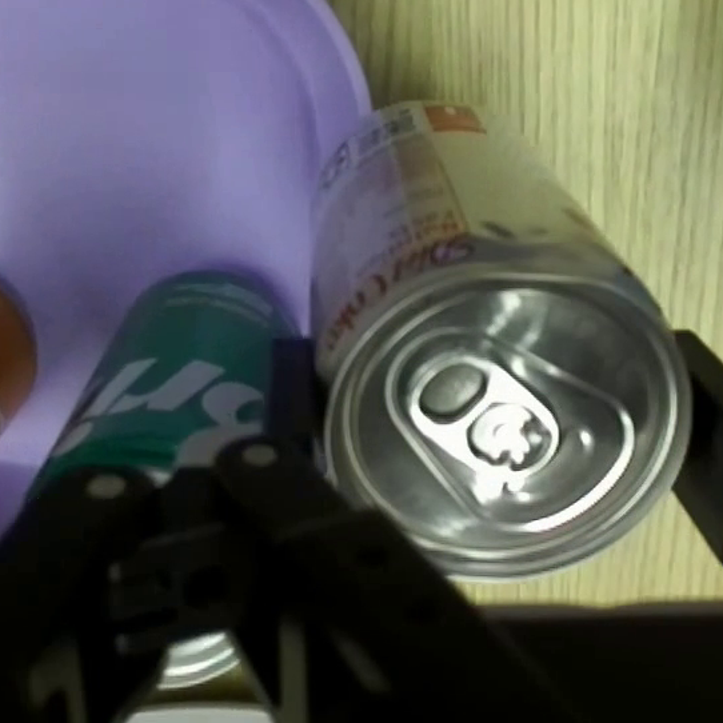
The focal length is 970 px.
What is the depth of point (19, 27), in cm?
26.5
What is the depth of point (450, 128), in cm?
19.8
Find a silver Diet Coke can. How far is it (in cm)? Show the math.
Position in the image: (499, 358)
Edges: (330, 459), (603, 239)
Size in the image = √((603 − 330)² + (459 − 239)²) = 351 px
Real size ≈ 5.4 cm
Distance = focal length × real size ÷ size in the image = 970 × 5.4 ÷ 351 = 14.9 cm
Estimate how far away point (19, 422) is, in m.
0.307
